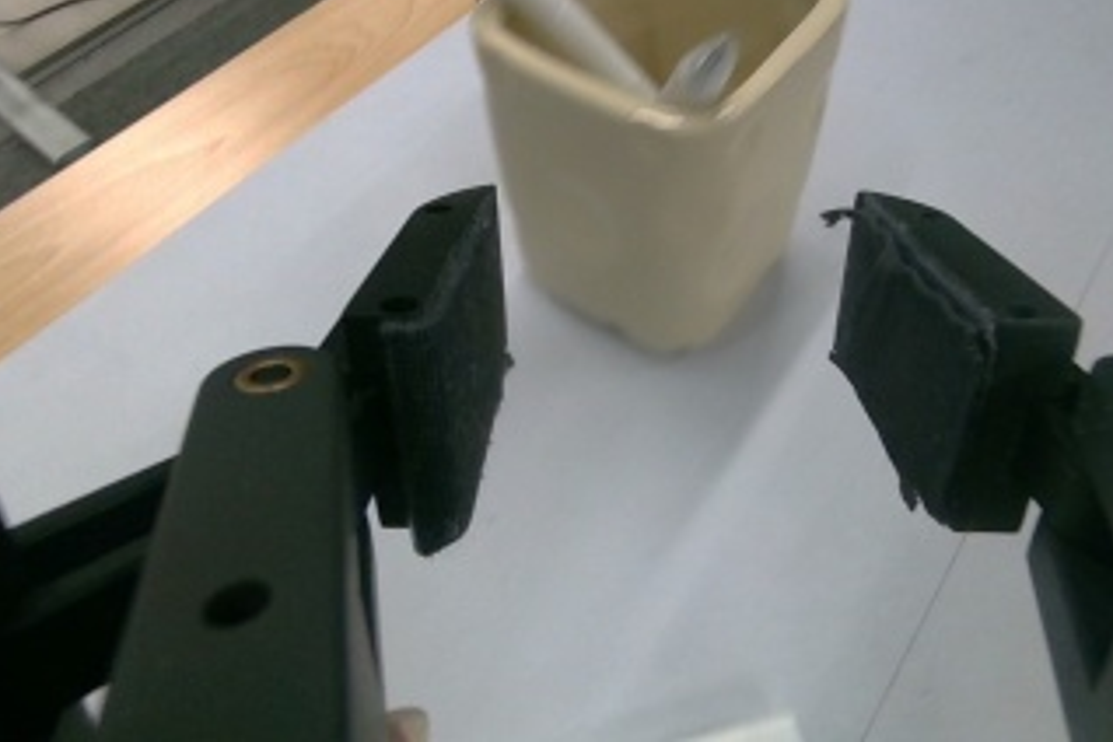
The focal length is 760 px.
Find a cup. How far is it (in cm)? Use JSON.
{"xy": [652, 187], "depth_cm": 19.0}
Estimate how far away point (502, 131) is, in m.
0.211
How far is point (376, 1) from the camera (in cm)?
41.7
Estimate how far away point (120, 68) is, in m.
1.356
